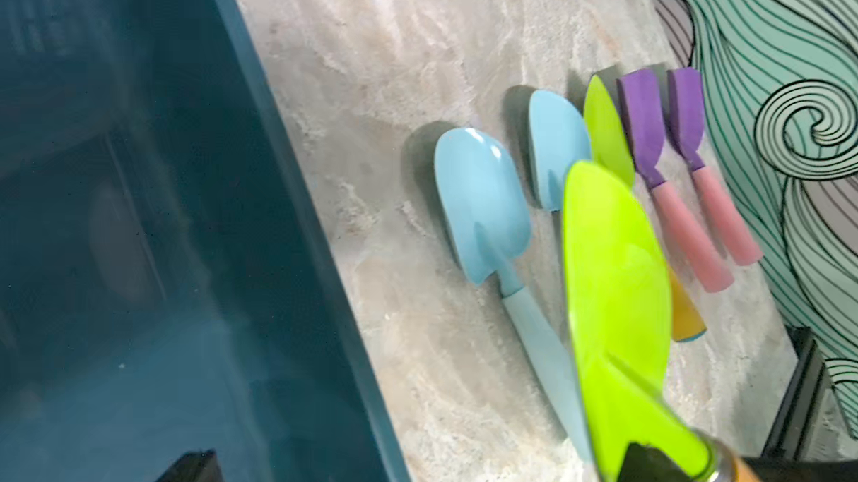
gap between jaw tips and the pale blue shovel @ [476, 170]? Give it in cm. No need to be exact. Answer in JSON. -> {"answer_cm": 21}
